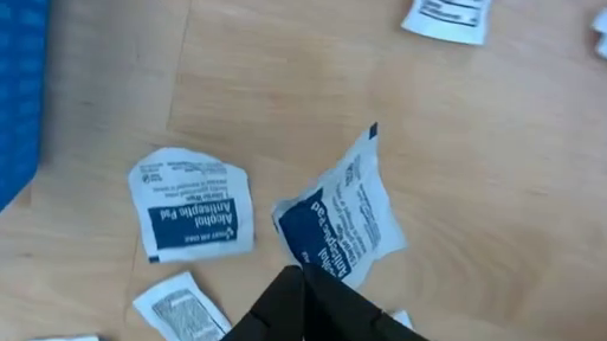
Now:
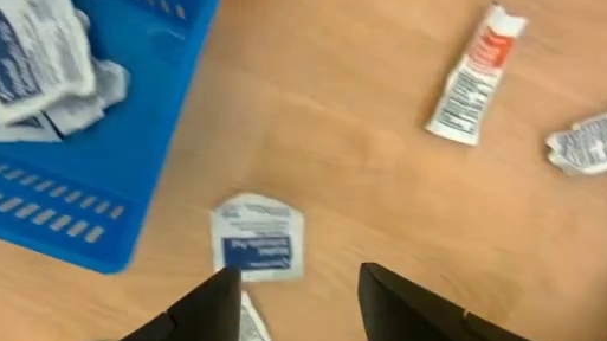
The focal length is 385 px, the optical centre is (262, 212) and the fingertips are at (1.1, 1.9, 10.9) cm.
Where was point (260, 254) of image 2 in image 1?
[196, 225]
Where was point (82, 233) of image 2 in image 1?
out of view
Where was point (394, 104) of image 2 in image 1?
out of view
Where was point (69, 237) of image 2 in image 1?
out of view
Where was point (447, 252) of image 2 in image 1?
[451, 201]
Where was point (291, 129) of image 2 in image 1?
[212, 54]
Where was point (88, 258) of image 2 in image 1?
out of view
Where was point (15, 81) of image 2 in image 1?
out of view
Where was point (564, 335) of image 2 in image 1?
out of view
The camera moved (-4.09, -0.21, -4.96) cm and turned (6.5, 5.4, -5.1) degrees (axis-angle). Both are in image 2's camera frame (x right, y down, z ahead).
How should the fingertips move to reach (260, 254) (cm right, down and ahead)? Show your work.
Match in image 1: (196, 225)
Lens distortion: small
Without the rotation = (196, 225) rotated by (-6.5, -5.4, 5.1) degrees = (154, 262)
Parallax in x = 154 - 260 = -106 px
Pixels from centre = 154 - 262 = -108 px
Depth = (focal length * move right - pixels from centre * move ahead) / parallax = (385 * (-4.09) - (-108) * (-4.96)) / (-106) = (-1574.65 - 535.68) / (-106) = -2110.33 / (-106) = 19.9 cm
Right of the camera = (x - centre x) * depth / focal length = (260 - 262) * 19.9 / 385 = -0.1 cm
Down from the camera = (y - centre y) * depth / focal length = (254 - 212) * 19.9 / 385 = 2.2 cm
Offset = (right, down, depth) - fingertips = (-0.1, 2.2, 19.9) - (1.1, 1.9, 10.9) = (-1.2, 0.3, 9.0) cm
Between the fingers? no
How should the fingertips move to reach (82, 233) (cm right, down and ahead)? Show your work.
Match in image 1: out of view, so can't triangulate
Depth by eye ≈ 15.4 cm
Right of the camera = (x - centre x) * depth / focal length = (82 - 262) * 15.4 / 385 = -7.2 cm
Down from the camera = (y - centre y) * depth / focal length = (233 - 212) * 15.4 / 385 = 0.8 cm
Offset = (right, down, depth) - fingertips = (-7.2, 0.8, 15.4) - (1.1, 1.9, 10.9) = (-8.3, -1.1, 4.5) cm
Between the fingers? no
